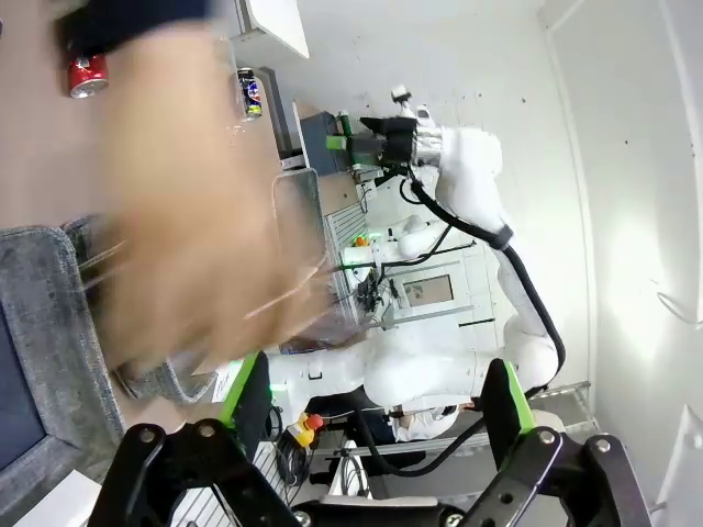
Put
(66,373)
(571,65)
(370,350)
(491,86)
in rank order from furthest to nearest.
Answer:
(491,86)
(571,65)
(370,350)
(66,373)

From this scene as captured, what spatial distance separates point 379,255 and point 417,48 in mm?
1794

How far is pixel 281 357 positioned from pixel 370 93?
2527 mm

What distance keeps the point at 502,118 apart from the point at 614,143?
917 mm

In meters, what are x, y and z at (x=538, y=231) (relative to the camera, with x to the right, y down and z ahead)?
(1.416, -0.289, 2.773)

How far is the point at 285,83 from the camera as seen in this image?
3.11 meters

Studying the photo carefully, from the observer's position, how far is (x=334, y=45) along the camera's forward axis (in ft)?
9.34

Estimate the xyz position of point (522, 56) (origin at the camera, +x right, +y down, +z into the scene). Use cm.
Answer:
(128.8, -160.2, 250.9)

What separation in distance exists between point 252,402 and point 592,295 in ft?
10.50

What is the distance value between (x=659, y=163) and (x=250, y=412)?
226.7 cm

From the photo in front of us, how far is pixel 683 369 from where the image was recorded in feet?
5.11

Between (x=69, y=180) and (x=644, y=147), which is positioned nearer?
(x=69, y=180)

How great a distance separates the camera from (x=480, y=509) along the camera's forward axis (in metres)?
0.07

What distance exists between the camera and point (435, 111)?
2801mm

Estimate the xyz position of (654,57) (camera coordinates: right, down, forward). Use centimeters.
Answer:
(149.7, -104.6, 134.5)

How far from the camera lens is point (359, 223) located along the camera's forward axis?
253.5cm

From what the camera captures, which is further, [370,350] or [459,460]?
[459,460]

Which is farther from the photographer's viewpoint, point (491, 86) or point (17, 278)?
point (491, 86)

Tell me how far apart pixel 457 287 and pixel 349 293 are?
121.8cm

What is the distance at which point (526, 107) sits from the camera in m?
2.60

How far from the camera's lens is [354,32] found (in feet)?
9.04

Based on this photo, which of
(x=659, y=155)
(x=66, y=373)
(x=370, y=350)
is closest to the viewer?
(x=66, y=373)

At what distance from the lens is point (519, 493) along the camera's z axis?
0.07 m
